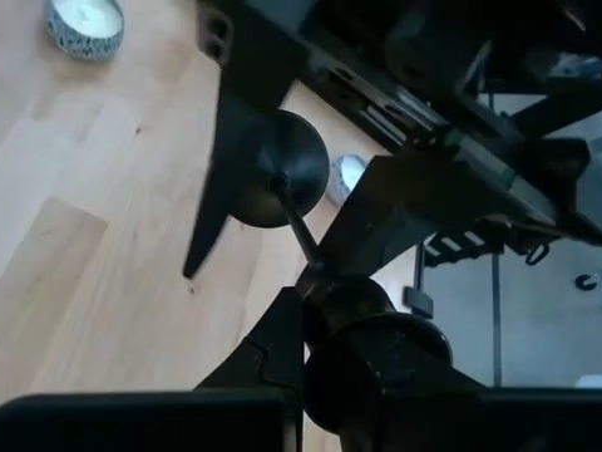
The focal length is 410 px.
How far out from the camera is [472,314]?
2.188 metres

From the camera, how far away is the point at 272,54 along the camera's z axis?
10.0cm

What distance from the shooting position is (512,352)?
2.340 m

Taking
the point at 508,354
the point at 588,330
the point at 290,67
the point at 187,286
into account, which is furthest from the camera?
the point at 588,330

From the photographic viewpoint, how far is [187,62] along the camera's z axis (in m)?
0.412

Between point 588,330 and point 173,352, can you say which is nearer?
point 173,352

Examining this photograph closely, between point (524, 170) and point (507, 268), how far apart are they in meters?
2.739

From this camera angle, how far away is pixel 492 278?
243.4 cm

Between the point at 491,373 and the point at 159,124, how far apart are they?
2.249 meters

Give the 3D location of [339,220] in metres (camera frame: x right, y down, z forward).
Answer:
(0.014, -0.002, 0.152)

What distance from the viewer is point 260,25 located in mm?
96

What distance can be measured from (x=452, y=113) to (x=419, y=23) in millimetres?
31

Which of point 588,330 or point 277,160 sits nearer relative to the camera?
point 277,160

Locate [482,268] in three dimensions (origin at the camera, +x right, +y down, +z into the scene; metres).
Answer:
(1.025, 0.240, 2.395)

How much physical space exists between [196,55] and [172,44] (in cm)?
2.7

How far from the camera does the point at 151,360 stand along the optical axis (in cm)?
30.6

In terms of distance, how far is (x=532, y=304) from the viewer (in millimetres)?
2662

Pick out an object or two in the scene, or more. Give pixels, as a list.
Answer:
- stem (300, 232)
